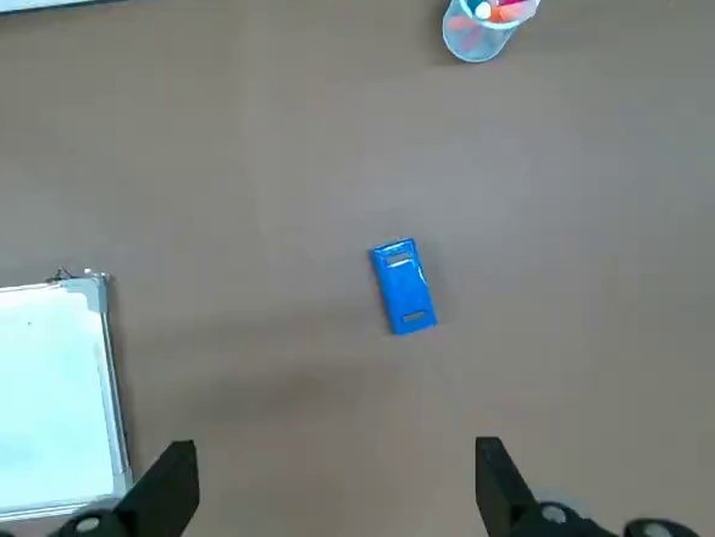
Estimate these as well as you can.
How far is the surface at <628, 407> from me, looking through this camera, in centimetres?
Its depth is about 59 centimetres.
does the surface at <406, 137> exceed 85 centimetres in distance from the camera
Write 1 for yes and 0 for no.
0
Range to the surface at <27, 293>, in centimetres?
Somewhere near 59 centimetres.
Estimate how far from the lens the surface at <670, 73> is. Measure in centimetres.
Roughly 58 centimetres from the viewpoint.
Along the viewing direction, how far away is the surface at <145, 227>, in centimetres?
Looks like 59 centimetres.
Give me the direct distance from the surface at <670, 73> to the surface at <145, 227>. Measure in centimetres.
That's roughly 68 centimetres.
